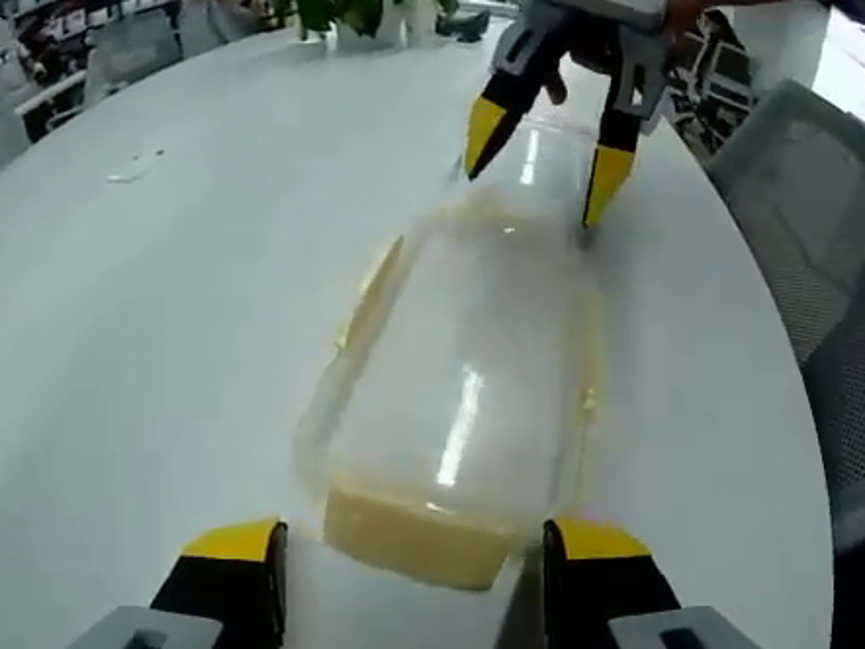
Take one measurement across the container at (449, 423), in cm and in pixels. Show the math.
Physical span ≈ 12.3 cm
Opposite edges: (361, 298), (597, 404)
Apparent span = √((597 - 361)² + (404 - 298)²) = 259 px
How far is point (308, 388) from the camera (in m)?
0.172
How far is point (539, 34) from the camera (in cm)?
19.5
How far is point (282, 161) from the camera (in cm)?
32.0
